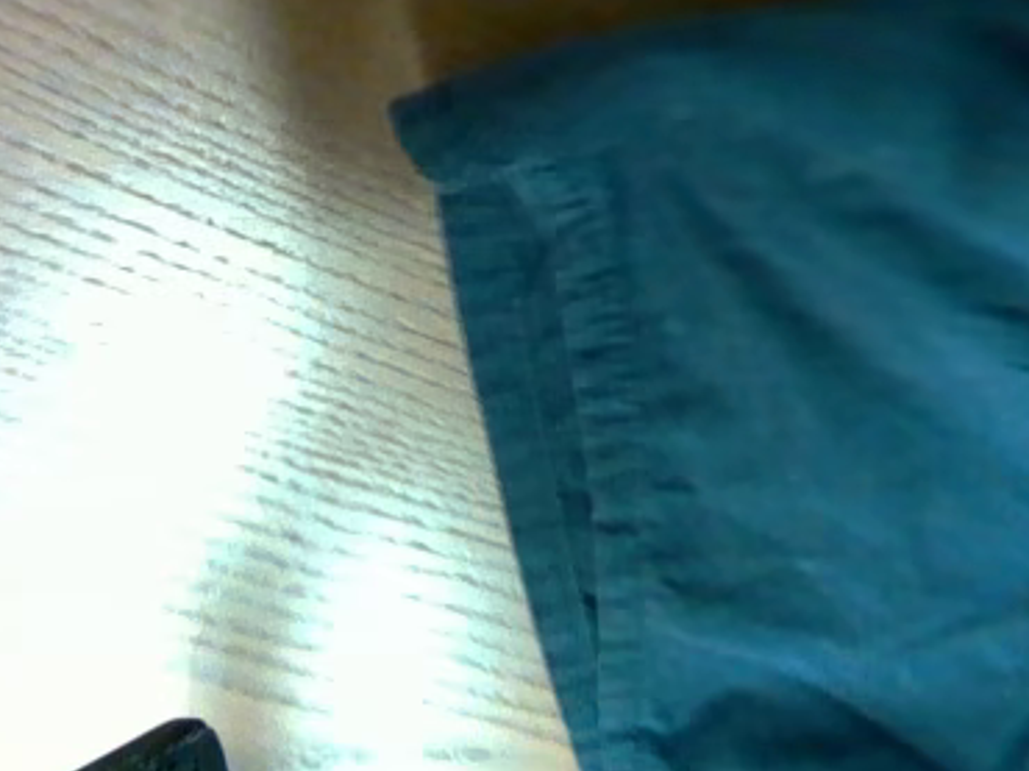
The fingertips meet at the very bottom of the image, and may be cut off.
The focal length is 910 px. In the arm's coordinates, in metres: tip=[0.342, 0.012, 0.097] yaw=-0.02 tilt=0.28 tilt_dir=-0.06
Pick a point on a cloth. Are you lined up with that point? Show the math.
Cloth: pixel (999, 307)
Spot straight below the gripper: (505, 372)
Error right in the image ≈ 0.114 m
Error up in the image ≈ 0.008 m
Image right, in the arm's axes = (cos(yaw), sin(yaw)) = (cos(-0.02), sin(-0.02)) = (1.000, -0.020)
Image up, in the arm's axes = (-sin(yaw), cos(yaw)) = (0.020, 1.000)
Move = error right × image right + error up × image up = 0.114 × (1.000, -0.020) + 0.008 × (0.020, 1.000) = (0.114, 0.006) m
New position = tip + move = (0.342, 0.012) + (0.114, 0.006) = (0.456, 0.018) m
Length of the move = √(0.114² + 0.006²) = 0.114 m
Lined up (within 0.02 m)? 0.114 ≥ 0.02, so no
